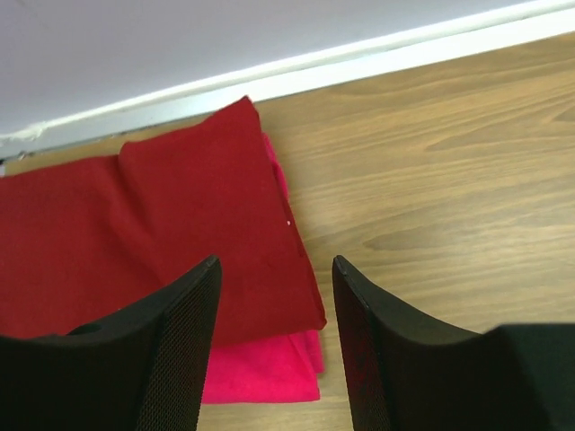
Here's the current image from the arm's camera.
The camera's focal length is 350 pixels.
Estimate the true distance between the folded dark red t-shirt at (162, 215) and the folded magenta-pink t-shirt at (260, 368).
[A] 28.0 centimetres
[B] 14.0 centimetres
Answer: [B]
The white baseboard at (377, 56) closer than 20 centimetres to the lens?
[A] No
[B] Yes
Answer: [A]
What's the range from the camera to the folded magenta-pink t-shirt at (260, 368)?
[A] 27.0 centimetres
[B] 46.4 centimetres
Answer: [A]
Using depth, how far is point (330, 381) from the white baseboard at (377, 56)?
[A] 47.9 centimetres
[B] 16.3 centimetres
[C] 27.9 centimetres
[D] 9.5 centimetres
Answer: [C]
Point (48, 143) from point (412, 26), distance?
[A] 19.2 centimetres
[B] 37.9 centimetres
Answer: [B]
